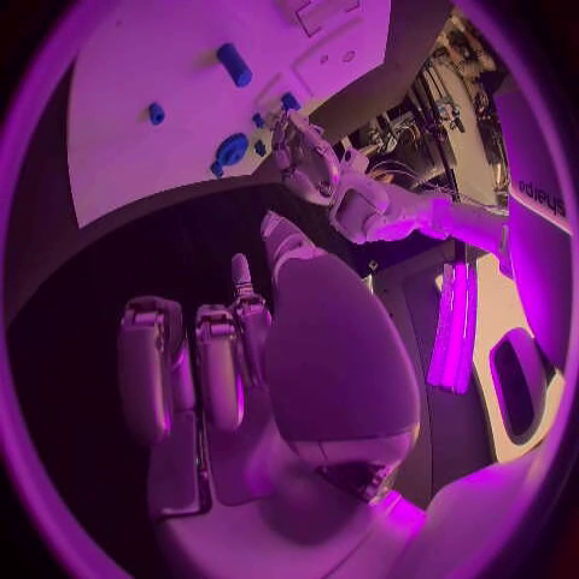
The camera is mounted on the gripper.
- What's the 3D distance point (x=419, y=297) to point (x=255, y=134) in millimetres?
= 2219
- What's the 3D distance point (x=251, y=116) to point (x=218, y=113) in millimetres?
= 66
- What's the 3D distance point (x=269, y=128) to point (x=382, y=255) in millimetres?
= 2547
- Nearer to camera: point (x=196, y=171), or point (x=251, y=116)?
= point (x=251, y=116)
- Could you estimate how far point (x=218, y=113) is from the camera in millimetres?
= 151
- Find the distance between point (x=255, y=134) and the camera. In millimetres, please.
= 248
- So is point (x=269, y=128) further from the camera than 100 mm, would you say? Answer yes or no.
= Yes
